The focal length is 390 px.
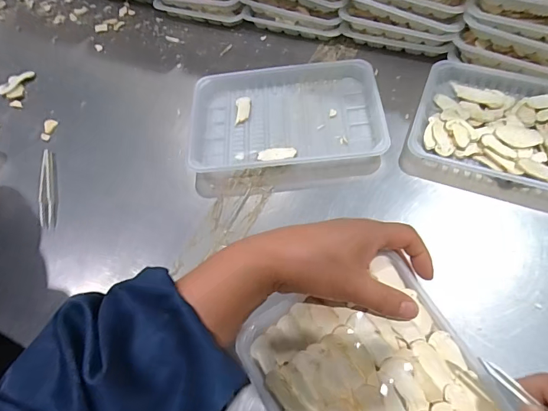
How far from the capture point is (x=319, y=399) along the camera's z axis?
1.009 ft

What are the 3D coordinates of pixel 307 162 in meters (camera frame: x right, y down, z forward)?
(0.041, -0.051, 0.466)

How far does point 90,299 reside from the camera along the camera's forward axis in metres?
0.256

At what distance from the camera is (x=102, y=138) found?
1.737 ft

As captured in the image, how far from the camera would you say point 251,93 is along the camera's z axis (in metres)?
0.534

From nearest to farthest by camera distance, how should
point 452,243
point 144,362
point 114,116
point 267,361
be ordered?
1. point 144,362
2. point 267,361
3. point 452,243
4. point 114,116

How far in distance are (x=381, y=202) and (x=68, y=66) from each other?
0.505 meters

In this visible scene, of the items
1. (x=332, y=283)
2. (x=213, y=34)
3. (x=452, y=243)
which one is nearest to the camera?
(x=332, y=283)

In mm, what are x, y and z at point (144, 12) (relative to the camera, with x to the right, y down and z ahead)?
(-212, -320, 673)

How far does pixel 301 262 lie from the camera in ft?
0.932

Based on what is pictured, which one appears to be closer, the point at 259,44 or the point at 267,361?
the point at 267,361

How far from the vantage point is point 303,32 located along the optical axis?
22.83 inches

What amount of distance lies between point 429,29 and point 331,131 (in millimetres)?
191

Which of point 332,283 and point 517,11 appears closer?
point 332,283

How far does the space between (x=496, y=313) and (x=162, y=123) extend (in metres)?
0.446

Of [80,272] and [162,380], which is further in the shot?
[80,272]

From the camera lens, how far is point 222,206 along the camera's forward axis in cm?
45.5

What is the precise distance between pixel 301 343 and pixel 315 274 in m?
0.079

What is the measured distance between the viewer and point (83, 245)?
45.0 centimetres

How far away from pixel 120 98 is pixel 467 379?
538mm

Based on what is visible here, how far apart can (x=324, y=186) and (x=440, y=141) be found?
0.145 metres

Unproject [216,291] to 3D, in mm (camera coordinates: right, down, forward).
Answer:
(-38, 58, 269)

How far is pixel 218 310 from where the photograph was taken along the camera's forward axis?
0.270m
